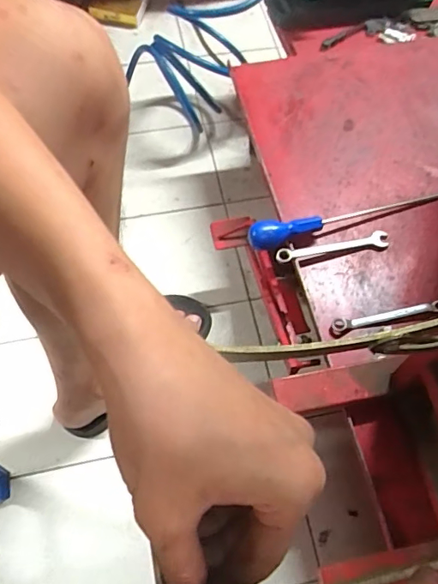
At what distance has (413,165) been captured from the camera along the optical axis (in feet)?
2.128

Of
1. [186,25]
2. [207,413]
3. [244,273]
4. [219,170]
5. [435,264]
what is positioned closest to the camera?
[207,413]

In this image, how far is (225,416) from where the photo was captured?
0.183 meters

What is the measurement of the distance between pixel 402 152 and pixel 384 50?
21.0cm

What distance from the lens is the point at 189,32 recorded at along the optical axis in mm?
1013

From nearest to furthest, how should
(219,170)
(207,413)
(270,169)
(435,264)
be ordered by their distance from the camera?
(207,413)
(435,264)
(270,169)
(219,170)

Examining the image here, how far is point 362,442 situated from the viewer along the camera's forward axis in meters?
0.501

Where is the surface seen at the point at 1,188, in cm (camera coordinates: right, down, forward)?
(-8.8, -4.2, 19.7)

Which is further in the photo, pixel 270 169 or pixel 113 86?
pixel 270 169

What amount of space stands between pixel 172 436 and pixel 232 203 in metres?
0.712

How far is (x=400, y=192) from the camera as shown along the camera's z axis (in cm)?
62.9

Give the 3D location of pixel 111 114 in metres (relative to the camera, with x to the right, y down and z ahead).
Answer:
(-0.073, -0.120, 0.333)

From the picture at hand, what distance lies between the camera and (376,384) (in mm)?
489

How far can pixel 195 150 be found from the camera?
904 mm

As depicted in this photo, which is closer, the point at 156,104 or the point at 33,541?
the point at 33,541

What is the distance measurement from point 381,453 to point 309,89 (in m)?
0.509

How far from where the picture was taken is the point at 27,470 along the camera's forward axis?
0.652m

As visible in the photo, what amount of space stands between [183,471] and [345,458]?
0.544 metres

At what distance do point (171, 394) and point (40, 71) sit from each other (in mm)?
207

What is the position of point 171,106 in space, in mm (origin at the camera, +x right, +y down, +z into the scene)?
(-91, -359, 950)

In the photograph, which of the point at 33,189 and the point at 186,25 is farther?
the point at 186,25

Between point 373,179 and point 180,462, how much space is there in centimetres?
55.2

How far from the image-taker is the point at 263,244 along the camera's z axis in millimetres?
591
